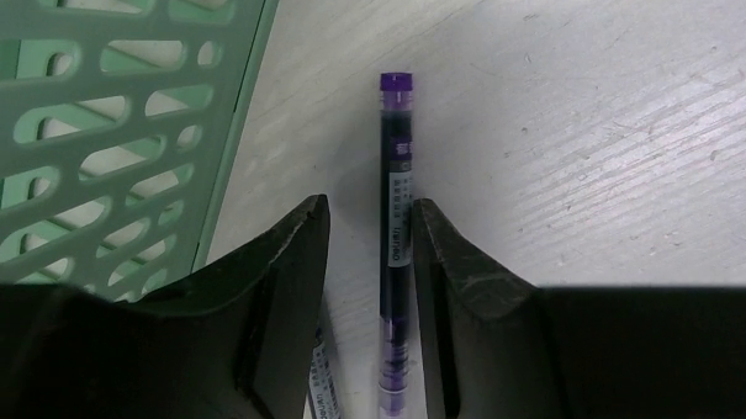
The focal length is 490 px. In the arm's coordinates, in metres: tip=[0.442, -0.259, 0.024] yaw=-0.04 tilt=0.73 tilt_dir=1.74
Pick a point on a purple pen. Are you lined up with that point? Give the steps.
Purple pen: pixel (395, 175)
Going straight down, the gripper lands at: (370, 206)
Error right in the image ≈ 0.009 m
Error up in the image ≈ 0.011 m
Image right, in the arm's axes = (cos(yaw), sin(yaw)) = (cos(-0.04), sin(-0.04)) = (0.999, -0.040)
Image up, in the arm's axes = (-sin(yaw), cos(yaw)) = (0.040, 0.999)
Move = error right × image right + error up × image up = 0.009 × (0.999, -0.040) + 0.011 × (0.040, 0.999) = (0.009, 0.011) m
New position = tip + move = (0.442, -0.259) + (0.009, 0.011) = (0.451, -0.248) m
Distance to move = √(0.009² + 0.011²) = 0.014 m
Lined up (within 0.02 m)? 0.014 < 0.02, so yes
